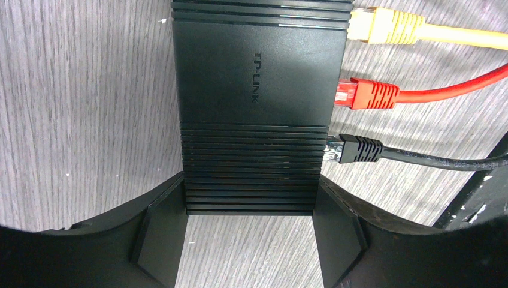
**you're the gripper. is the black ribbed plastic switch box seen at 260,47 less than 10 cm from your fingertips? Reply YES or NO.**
YES

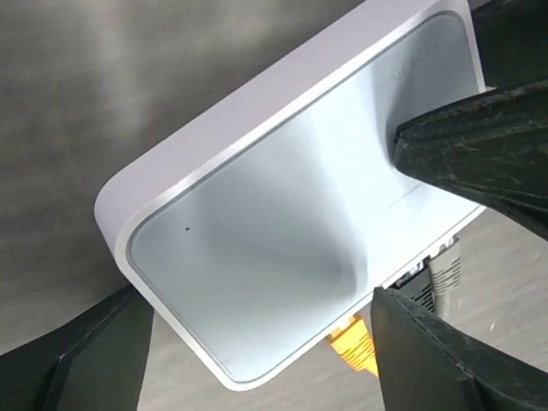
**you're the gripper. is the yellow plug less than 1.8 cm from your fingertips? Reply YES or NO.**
NO

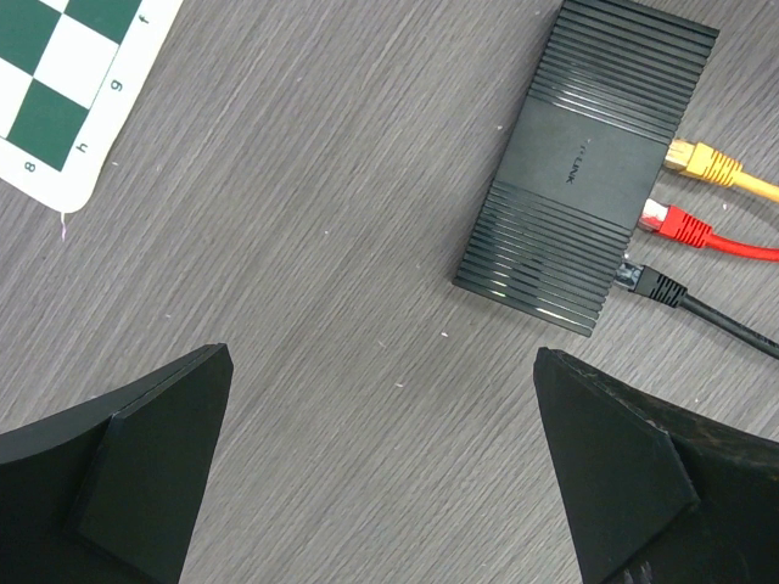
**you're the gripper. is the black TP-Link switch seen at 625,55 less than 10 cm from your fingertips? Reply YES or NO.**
NO

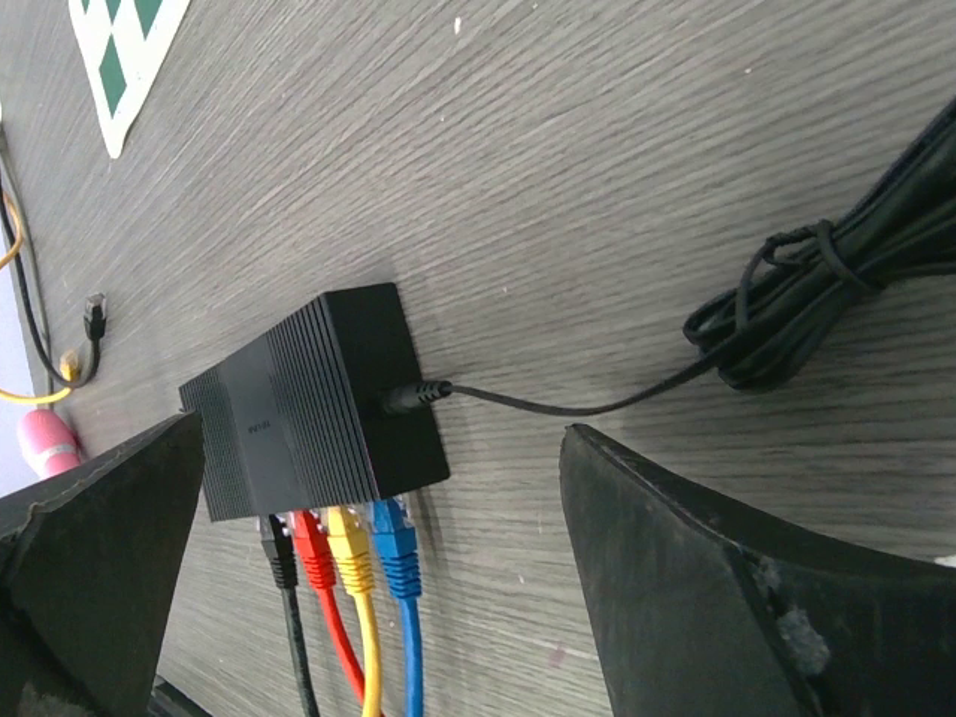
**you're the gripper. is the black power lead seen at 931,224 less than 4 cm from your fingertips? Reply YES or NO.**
NO

